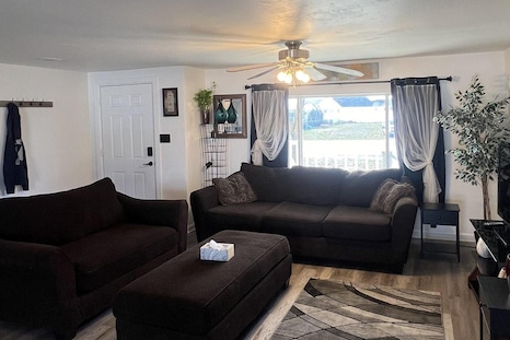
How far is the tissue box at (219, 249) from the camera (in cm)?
290.0
